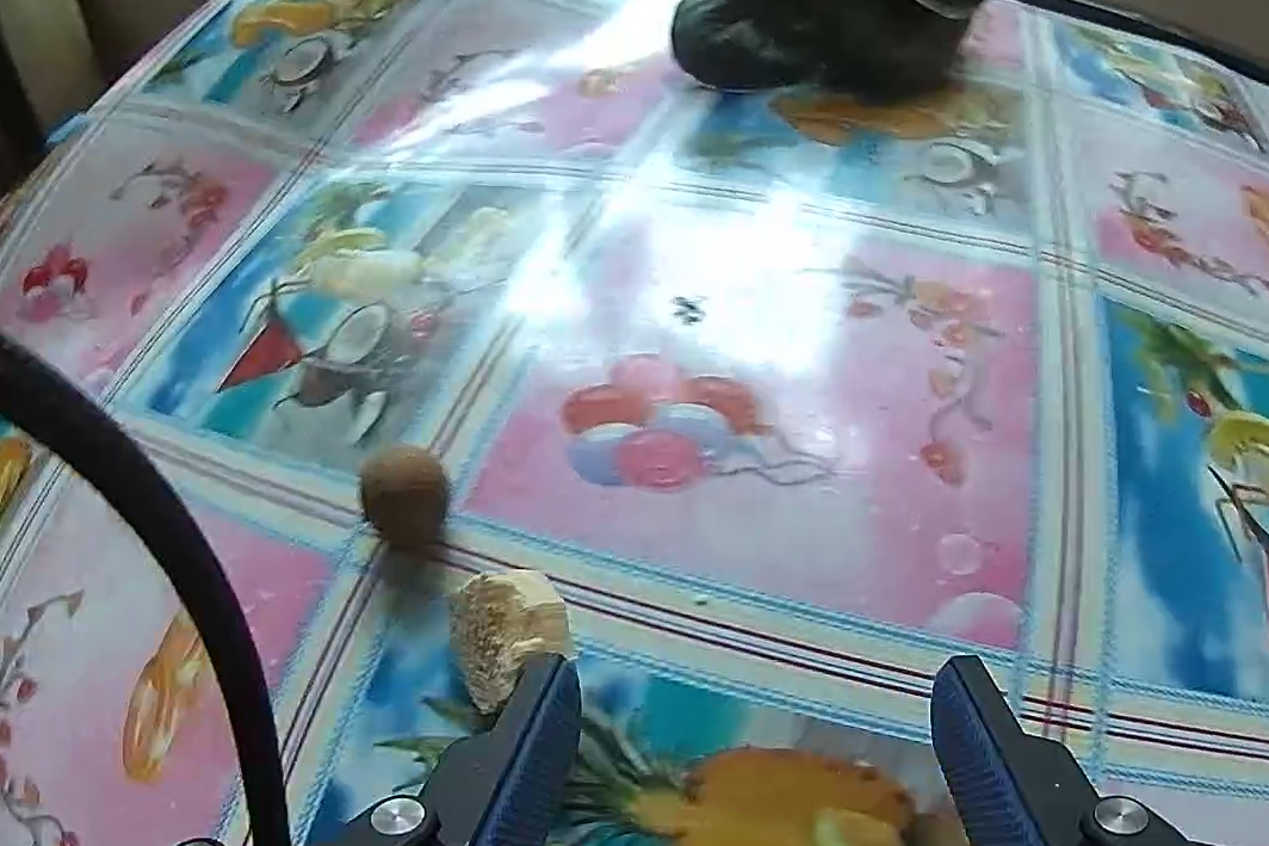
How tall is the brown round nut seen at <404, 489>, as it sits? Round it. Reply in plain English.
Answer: As it sits, the brown round nut seen at <404, 489> is 0.02 meters tall.
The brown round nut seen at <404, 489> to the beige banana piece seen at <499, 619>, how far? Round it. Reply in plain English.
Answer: The Euclidean distance from the brown round nut seen at <404, 489> to the beige banana piece seen at <499, 619> measures 0.03 meters.
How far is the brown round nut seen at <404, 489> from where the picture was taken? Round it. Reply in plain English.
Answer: As far as I can tell, the brown round nut seen at <404, 489> is 0.14 meters from the camera.
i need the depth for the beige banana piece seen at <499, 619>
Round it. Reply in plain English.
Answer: Measured from the camera, the beige banana piece seen at <499, 619> is 0.13 meters away.
